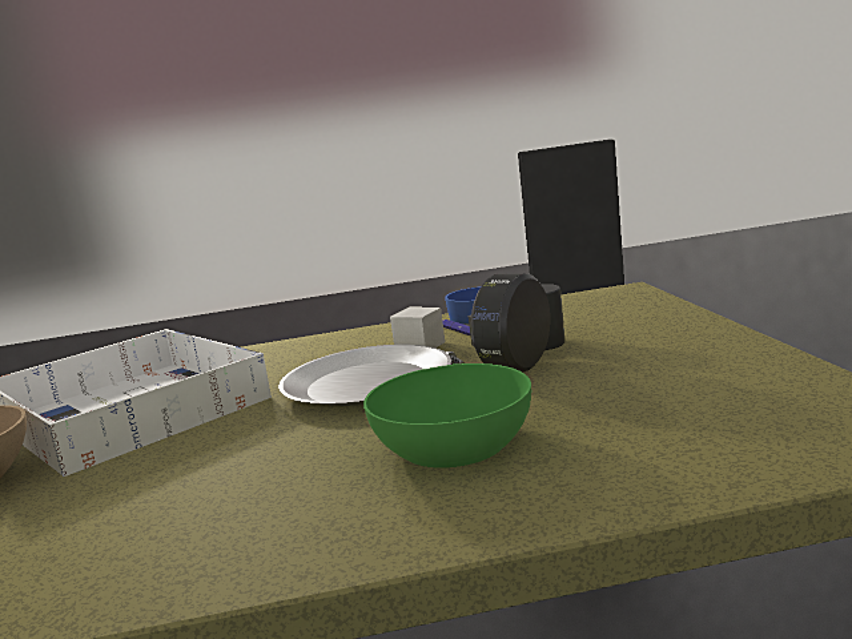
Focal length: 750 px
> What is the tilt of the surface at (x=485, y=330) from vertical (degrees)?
About 6°
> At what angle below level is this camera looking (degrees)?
About 14°
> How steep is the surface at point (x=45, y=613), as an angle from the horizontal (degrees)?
About 0°
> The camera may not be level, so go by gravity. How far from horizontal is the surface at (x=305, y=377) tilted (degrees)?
About 25°
